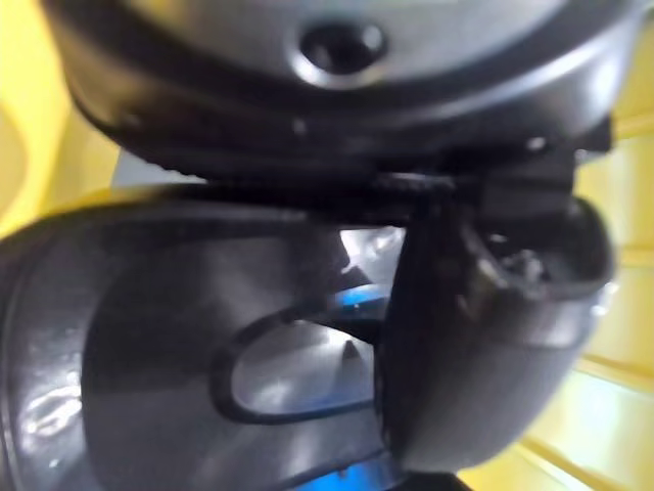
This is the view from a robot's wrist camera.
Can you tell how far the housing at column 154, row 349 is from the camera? approximately 82 mm
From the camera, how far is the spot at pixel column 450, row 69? approximately 43 mm
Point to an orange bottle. no orange bottle in view
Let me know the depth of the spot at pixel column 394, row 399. approximately 71 mm
